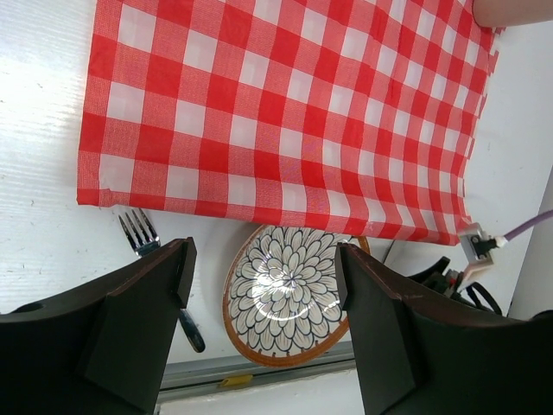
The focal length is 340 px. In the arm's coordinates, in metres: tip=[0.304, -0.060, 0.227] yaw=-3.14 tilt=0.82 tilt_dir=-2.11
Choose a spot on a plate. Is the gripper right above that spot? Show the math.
Plate: pixel (282, 316)
Where the gripper would land: (170, 191)
Error right in the image ~ 0.134 m
Error up in the image ~ -0.170 m
Image right, in the arm's axes = (cos(yaw), sin(yaw)) = (cos(-3.14), sin(-3.14)) = (-1.000, -0.002)
Image up, in the arm's axes = (-sin(yaw), cos(yaw)) = (0.002, -1.000)
Move = error right * image right + error up * image up = 0.134 * (-1.000, -0.002) + (-0.170) * (0.002, -1.000) = (-0.134, 0.170) m
New position = tip + move = (0.304, -0.060) + (-0.134, 0.170) = (0.170, 0.110) m
Distance to move = sqrt((-0.134)**2 + 0.170**2) = 0.216 m
Lined up (within 0.02 m)? 0.216 >= 0.02, so no
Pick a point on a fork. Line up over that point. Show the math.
Fork: pixel (147, 242)
Where the gripper would land: (170, 191)
Error right in the image ~ -0.021 m
Error up in the image ~ -0.053 m
Image right, in the arm's axes = (cos(yaw), sin(yaw)) = (cos(-3.14), sin(-3.14)) = (-1.000, -0.002)
Image up, in the arm's axes = (-sin(yaw), cos(yaw)) = (0.002, -1.000)
Move = error right * image right + error up * image up = -0.021 * (-1.000, -0.002) + (-0.053) * (0.002, -1.000) = (0.021, 0.053) m
New position = tip + move = (0.304, -0.060) + (0.021, 0.053) = (0.325, -0.007) m
Distance to move = sqrt(0.021**2 + 0.053**2) = 0.057 m
Lined up before moving (within 0.02 m)? 0.057 >= 0.02, so no
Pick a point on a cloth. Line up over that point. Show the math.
Cloth: pixel (323, 114)
Where the gripper would land: (170, 191)
Error right in the image ~ 0.180 m
Error up in the image ~ 0.077 m
Image right, in the arm's axes = (cos(yaw), sin(yaw)) = (cos(-3.14), sin(-3.14)) = (-1.000, -0.002)
Image up, in the arm's axes = (-sin(yaw), cos(yaw)) = (0.002, -1.000)
Move = error right * image right + error up * image up = 0.180 * (-1.000, -0.002) + 0.077 * (0.002, -1.000) = (-0.180, -0.077) m
New position = tip + move = (0.304, -0.060) + (-0.180, -0.077) = (0.124, -0.137) m
Distance to move = sqrt((-0.180)**2 + (-0.077)**2) = 0.196 m
Lined up before moving (within 0.02 m)? 0.196 >= 0.02, so no
